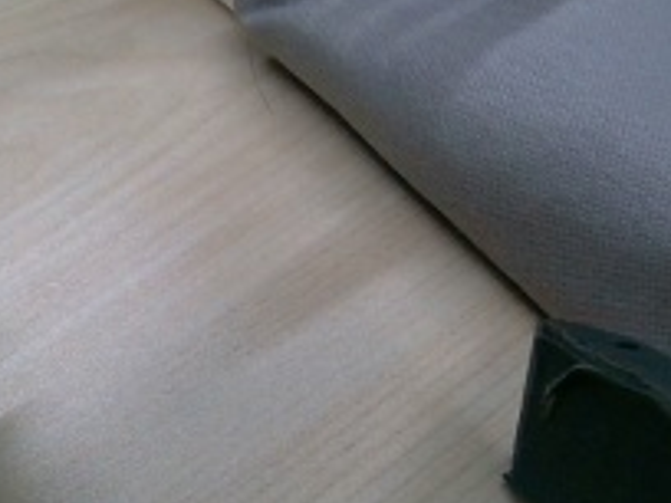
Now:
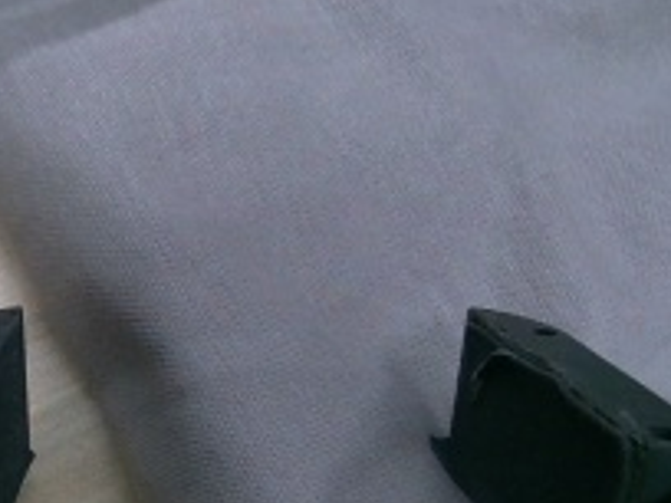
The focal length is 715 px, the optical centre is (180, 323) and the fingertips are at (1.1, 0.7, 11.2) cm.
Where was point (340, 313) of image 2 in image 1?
out of view
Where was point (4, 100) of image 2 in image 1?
[494, 93]
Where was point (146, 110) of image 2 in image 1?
[650, 73]
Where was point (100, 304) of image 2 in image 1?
out of view
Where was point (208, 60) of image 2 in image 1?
out of view
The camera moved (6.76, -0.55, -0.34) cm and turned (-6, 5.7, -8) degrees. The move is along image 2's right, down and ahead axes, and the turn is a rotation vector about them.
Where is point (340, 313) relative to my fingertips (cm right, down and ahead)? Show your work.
Match in image 1: out of view, so can't triangulate
Depth: about 10.5 cm
Right of the camera = (x - centre x) * depth / focal length = (340 - 180) * 10.5 / 715 = 2.3 cm
Down from the camera = (y - centre y) * depth / focal length = (313 - 323) * 10.5 / 715 = -0.1 cm
Offset = (right, down, depth) - fingertips = (2.3, -0.1, 10.5) - (1.1, 0.7, 11.2) = (1.2, -0.8, -0.7) cm
Is that point where the fingertips would close? maybe
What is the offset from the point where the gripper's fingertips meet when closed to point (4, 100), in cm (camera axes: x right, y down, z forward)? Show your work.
Match in image 1: (494, 93)
Lens distortion: small
Corrected for the turn = (494, 93) rotated by (6, -5.7, 8) degrees = (456, 60)
Parallax in x = 456 - 4 = 452 px
Pixels from centre = 456 - 180 = 276 px
Depth = (focal length * move right - pixels from centre * move ahead) / parallax = (715 * 6.76 - 276 * (-0.34)) / 452 = (4833.4 - (-93.84)) / 452 = 4927.24 / 452 = 10.9 cm
Right of the camera = (x - centre x) * depth / focal length = (4 - 180) * 10.9 / 715 = -2.7 cm
Down from the camera = (y - centre y) * depth / focal length = (100 - 323) * 10.9 / 715 = -3.4 cm
Offset = (right, down, depth) - fingertips = (-2.7, -3.4, 10.9) - (1.1, 0.7, 11.2) = (-3.8, -4.1, -0.3) cm
Is that point where the fingertips would close? no
